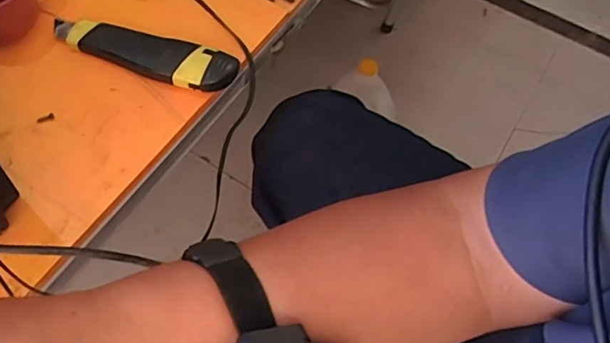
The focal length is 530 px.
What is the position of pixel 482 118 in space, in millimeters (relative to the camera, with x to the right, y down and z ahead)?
(349, -108, 1125)

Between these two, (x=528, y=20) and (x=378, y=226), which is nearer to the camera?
(x=378, y=226)

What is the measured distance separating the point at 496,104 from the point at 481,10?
235mm

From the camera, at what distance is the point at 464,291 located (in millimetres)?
293

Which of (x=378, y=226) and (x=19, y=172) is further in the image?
(x=19, y=172)

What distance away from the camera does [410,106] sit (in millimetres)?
1125

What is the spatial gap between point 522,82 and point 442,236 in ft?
3.151

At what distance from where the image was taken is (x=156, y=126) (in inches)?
15.54

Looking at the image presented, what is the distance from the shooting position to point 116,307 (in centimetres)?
23.4

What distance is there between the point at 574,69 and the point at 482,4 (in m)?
0.236

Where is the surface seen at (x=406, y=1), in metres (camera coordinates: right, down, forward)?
(0.215, -0.374, 1.197)

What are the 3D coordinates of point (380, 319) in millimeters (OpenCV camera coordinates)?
(37, 76, 283)

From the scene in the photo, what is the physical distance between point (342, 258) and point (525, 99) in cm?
97.5

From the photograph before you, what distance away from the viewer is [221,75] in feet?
1.357

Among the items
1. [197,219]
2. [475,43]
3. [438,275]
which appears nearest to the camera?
[438,275]

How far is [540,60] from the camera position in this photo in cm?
116.4

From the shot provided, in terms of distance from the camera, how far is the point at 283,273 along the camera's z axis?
0.272m

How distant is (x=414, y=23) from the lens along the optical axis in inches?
46.54

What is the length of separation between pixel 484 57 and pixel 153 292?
1.072 m

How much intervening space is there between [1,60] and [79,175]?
0.134 m

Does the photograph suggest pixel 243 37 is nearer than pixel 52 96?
No

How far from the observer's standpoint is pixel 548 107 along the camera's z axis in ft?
3.689

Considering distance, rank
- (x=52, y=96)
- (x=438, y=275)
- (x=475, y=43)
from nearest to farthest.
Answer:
(x=438, y=275)
(x=52, y=96)
(x=475, y=43)
